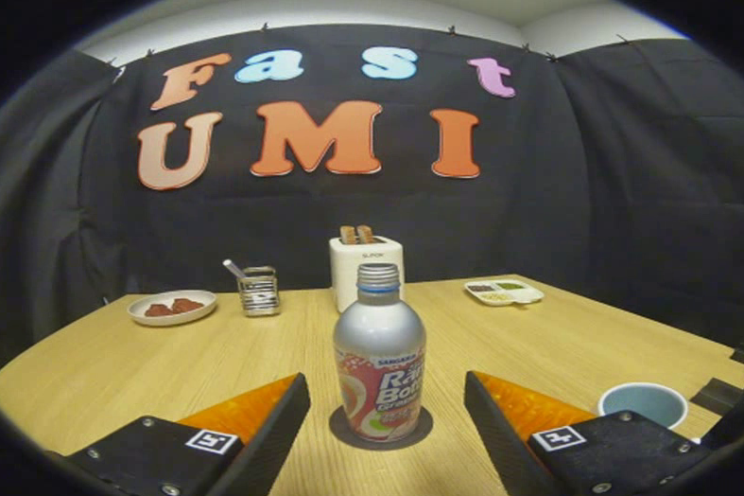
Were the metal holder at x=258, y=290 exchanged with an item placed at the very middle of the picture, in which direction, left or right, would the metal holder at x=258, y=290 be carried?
right
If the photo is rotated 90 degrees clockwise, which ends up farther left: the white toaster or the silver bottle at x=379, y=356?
the silver bottle
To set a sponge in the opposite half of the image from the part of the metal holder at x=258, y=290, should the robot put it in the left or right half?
right
